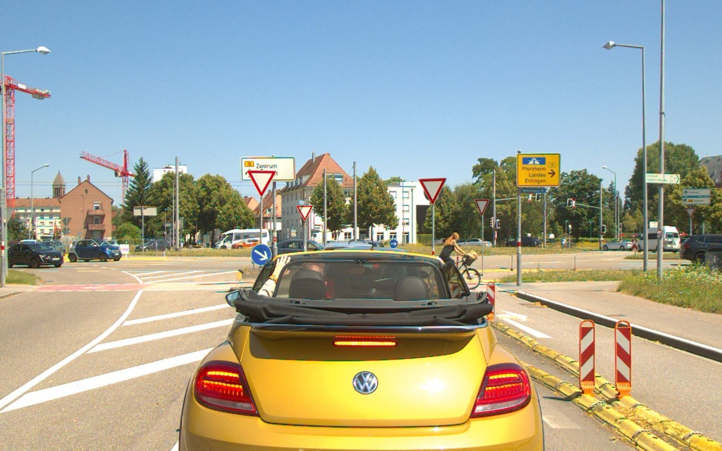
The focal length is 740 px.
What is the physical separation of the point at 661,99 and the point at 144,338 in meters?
15.7

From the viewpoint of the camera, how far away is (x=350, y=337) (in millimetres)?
3388

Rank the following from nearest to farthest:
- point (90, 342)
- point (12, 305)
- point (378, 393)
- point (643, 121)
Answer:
point (378, 393) → point (90, 342) → point (12, 305) → point (643, 121)

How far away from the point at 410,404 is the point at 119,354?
800 centimetres

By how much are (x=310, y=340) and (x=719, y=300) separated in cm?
1375

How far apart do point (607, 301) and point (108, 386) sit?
12.6 m

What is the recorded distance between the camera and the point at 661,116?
2090 cm

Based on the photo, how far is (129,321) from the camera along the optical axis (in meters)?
14.7

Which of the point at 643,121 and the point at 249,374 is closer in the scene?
the point at 249,374

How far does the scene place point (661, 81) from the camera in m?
20.9

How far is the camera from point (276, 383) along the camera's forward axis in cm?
329

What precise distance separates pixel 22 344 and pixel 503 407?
10.2 metres

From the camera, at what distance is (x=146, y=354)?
33.7 ft

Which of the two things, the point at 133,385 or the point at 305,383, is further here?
the point at 133,385

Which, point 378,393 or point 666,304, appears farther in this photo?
point 666,304

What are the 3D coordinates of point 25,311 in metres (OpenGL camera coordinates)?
(-8.17, -1.99, -18.12)

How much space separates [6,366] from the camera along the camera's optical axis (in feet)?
30.9

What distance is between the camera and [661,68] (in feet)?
68.7

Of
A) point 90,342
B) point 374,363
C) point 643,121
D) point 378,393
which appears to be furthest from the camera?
point 643,121

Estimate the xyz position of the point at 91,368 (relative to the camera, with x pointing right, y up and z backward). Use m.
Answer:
(-3.32, -1.68, -9.17)

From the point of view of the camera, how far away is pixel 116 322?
14622 mm

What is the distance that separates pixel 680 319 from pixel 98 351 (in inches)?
391

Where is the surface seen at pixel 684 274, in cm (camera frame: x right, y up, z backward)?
(864, -126, -1976)
